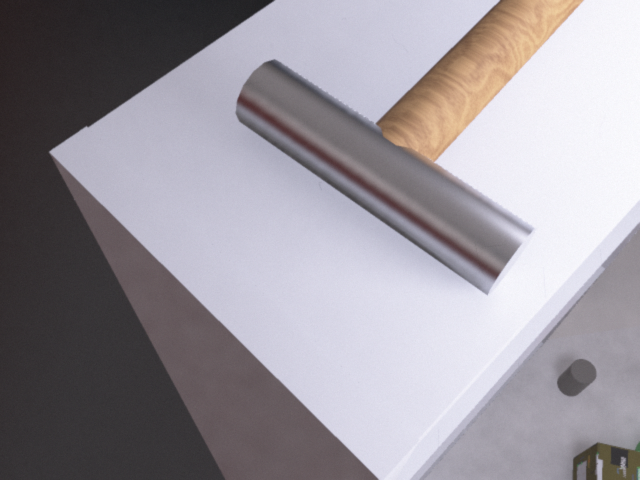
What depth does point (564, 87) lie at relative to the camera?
11.07 inches

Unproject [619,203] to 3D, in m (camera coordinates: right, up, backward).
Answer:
(0.109, 0.013, -0.255)

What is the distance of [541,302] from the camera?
23.5cm

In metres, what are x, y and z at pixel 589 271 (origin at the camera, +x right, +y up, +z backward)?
(0.188, -0.022, -0.488)

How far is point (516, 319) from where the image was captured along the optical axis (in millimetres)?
232

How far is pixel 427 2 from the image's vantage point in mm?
303

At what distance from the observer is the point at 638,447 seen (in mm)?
872

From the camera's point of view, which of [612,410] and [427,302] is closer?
[427,302]

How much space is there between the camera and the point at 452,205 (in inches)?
8.73

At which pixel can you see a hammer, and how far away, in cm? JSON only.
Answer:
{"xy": [413, 139], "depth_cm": 23.7}

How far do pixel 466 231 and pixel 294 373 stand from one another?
0.230 ft

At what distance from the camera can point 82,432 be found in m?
1.583

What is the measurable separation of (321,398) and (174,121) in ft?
0.401

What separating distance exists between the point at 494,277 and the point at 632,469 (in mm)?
687

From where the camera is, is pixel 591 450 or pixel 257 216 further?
pixel 591 450

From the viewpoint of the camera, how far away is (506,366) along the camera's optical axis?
45.4cm

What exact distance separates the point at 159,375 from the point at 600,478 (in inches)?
43.81

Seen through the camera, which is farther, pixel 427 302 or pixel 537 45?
pixel 537 45
